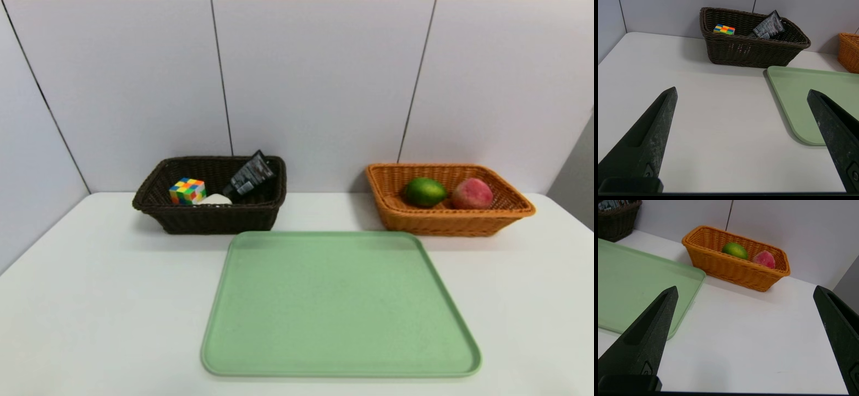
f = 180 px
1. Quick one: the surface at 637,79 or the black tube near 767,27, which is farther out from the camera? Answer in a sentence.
The farther one is the black tube near 767,27.
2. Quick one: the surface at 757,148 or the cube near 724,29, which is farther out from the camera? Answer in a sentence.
The farther one is the cube near 724,29.
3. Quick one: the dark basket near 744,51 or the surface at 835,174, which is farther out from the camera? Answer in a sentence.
The farther one is the dark basket near 744,51.
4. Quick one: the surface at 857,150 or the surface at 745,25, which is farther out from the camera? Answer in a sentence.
The farther one is the surface at 745,25.
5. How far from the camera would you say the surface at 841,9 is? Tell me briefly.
Roughly 58.3 centimeters from the viewpoint.
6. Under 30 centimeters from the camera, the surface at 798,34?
no
